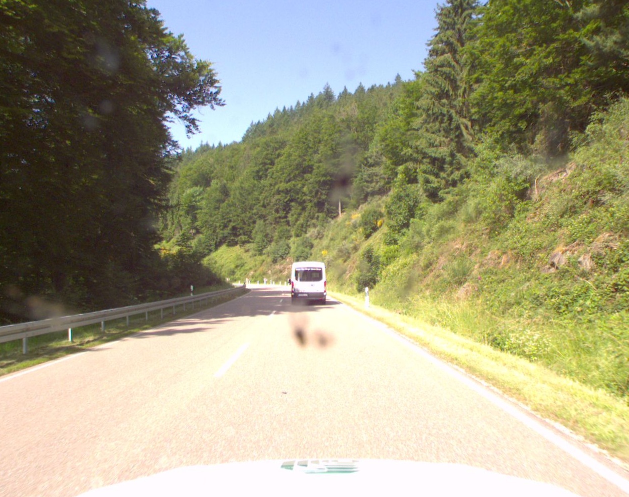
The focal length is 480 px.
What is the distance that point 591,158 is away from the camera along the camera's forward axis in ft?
55.8

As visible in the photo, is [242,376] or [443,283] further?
[443,283]

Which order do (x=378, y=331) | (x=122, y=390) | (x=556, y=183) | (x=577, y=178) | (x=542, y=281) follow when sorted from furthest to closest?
(x=556, y=183) → (x=577, y=178) → (x=542, y=281) → (x=378, y=331) → (x=122, y=390)

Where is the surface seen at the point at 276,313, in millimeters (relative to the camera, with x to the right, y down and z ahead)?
(-1673, 2885, 21234)

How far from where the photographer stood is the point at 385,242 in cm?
4563

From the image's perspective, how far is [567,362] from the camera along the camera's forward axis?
872 centimetres

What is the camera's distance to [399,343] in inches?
437

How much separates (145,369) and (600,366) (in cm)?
763

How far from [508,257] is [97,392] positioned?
18166 mm

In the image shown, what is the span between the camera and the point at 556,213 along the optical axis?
1935cm

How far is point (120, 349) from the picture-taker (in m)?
11.1

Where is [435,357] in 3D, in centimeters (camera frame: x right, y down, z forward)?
(232, 207, 919)

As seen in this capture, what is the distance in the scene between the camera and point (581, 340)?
9.05 metres

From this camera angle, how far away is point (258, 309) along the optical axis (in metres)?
24.5

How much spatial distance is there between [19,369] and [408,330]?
9377 mm

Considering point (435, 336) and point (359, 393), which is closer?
point (359, 393)

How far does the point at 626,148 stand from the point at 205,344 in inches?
663

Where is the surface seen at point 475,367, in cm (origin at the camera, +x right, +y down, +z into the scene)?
(270, 198, 800)

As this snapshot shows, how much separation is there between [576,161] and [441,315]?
10947 millimetres

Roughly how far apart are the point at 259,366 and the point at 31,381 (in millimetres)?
3653

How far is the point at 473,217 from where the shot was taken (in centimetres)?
2911

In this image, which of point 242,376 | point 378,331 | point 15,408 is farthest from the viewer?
point 378,331

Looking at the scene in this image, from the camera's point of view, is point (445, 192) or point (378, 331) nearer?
point (378, 331)
